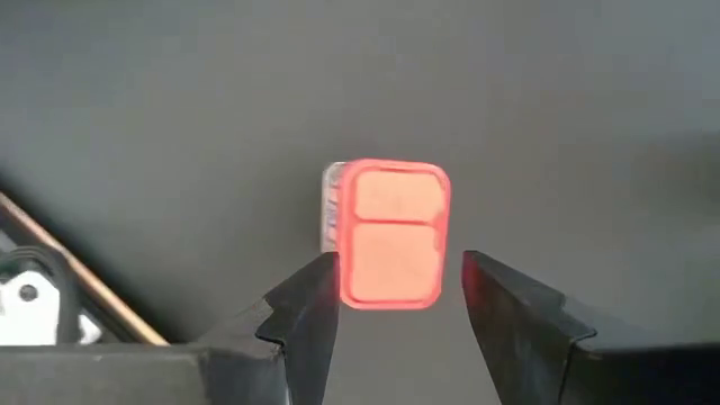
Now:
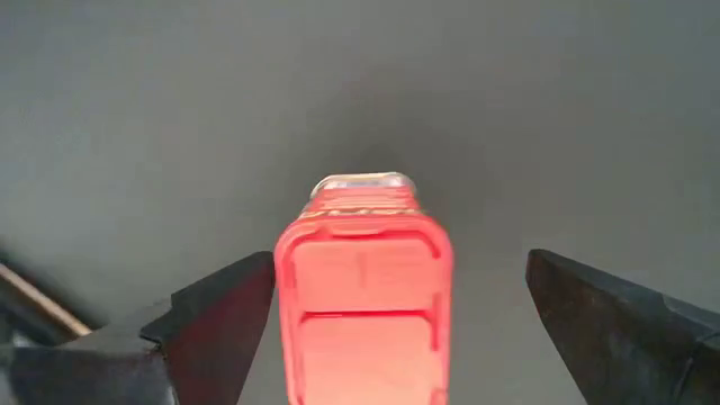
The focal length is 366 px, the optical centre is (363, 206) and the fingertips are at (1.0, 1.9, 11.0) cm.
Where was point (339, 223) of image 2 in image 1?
[384, 162]
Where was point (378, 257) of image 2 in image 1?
[407, 184]
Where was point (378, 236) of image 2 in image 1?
[408, 171]
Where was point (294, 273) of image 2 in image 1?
[355, 192]
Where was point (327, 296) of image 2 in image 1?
[373, 208]
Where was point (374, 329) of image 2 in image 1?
[399, 233]
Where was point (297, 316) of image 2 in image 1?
[353, 222]
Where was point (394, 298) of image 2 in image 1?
[414, 212]
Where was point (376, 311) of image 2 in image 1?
[402, 221]
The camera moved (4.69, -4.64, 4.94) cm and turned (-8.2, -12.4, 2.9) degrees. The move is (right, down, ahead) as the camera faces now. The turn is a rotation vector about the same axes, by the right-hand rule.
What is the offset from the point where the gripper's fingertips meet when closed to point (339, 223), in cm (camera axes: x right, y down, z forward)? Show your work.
Match in image 1: (384, 162)
Lens distortion: small
Without the rotation = (384, 162) rotated by (8.2, 12.4, -2.9) degrees = (464, 102)
Disparity in x = 464 - 339 = 125 px
Pixels from centre = 464 - 363 = 101 px
Depth = (focal length · move right - pixels from centre · move ahead) / disparity = (366 · 4.69 - 101 · 4.94) / 125 = (1716.54 - 498.94) / 125 = 1217.6 / 125 = 9.7 cm
Right of the camera = (x - centre x) · depth / focal length = (339 - 363) · 9.7 / 366 = -0.6 cm
Down from the camera = (y - centre y) · depth / focal length = (223 - 206) · 9.7 / 366 = 0.5 cm
Offset = (right, down, depth) - fingertips = (-0.6, 0.5, 9.7) - (1.0, 1.9, 11.0) = (-1.6, -1.4, -1.3) cm
If I closed now, would that point be between the fingertips? maybe
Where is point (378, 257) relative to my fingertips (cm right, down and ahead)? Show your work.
Match in image 1: (407, 184)
Lens distortion: small
Without the rotation = (407, 184) rotated by (8.2, 12.4, -2.9) degrees = (490, 123)
Disparity in y = 123 - 257 = -134 px
Pixels from centre = 123 - 206 = -83 px
Depth = (focal length · move down - pixels from centre · move ahead) / disparity = (366 · (-4.64) - (-83) · 4.94) / (-134) = (-1698.24 - (-410.02)) / (-134) = -1288.22 / (-134) = 9.6 cm
Right of the camera = (x - centre x) · depth / focal length = (378 - 363) · 9.6 / 366 = 0.4 cm
Down from the camera = (y - centre y) · depth / focal length = (257 - 206) · 9.6 / 366 = 1.3 cm
Offset = (right, down, depth) - fingertips = (0.4, 1.3, 9.6) - (1.0, 1.9, 11.0) = (-0.6, -0.6, -1.4) cm
If I closed now, would that point be between the fingertips? yes
